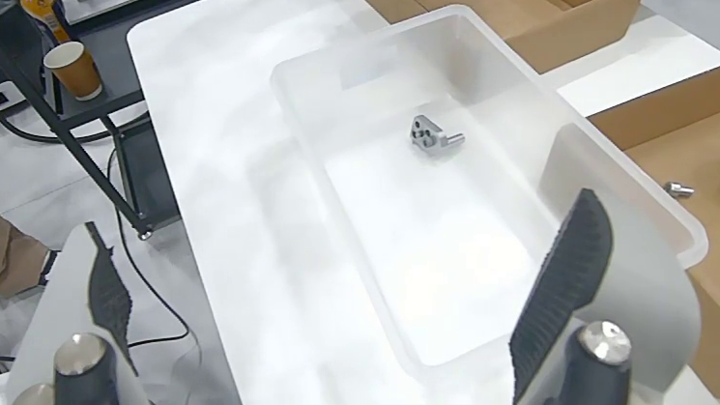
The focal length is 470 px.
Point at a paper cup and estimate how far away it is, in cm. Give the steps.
Location: (74, 70)
Opposite edges: (58, 45), (94, 98)
Span in the image = √((94 - 58)² + (98 - 45)²) = 64 px
Real span ≈ 11.9 cm
Distance from the camera = focal length × real span / span in the image = 470 × 11.9 / 64 = 87.4 cm
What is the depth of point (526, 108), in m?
0.397
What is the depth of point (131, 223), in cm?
116.2
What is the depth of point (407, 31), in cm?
44.2
